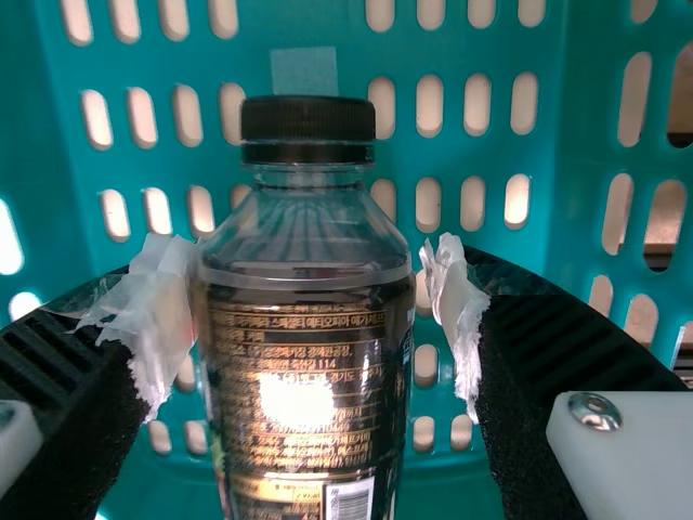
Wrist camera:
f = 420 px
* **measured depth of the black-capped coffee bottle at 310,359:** 103 mm
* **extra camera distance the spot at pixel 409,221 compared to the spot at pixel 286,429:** 63 mm
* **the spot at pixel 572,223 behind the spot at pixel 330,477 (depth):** 52 mm
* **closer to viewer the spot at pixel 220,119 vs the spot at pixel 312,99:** the spot at pixel 312,99
